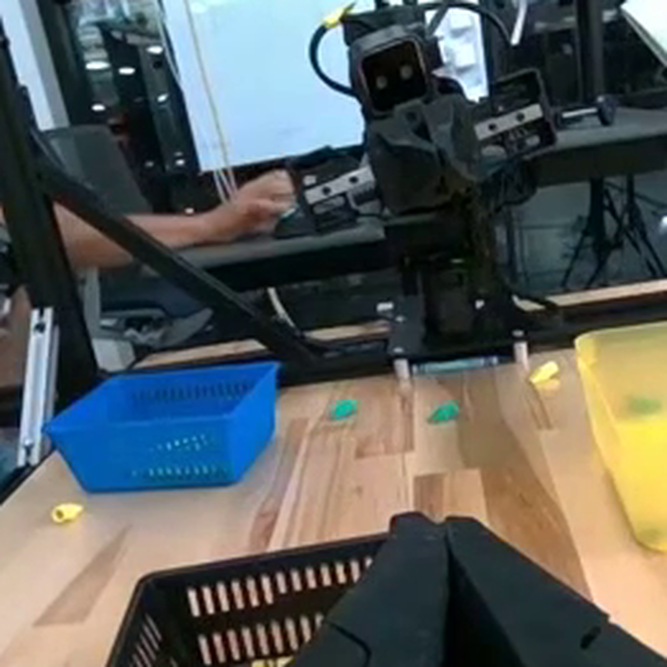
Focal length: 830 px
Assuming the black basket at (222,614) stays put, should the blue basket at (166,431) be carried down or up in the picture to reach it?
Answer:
Down.
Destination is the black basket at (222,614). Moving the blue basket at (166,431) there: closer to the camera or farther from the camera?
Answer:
Closer.
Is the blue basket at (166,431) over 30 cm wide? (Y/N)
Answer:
N.
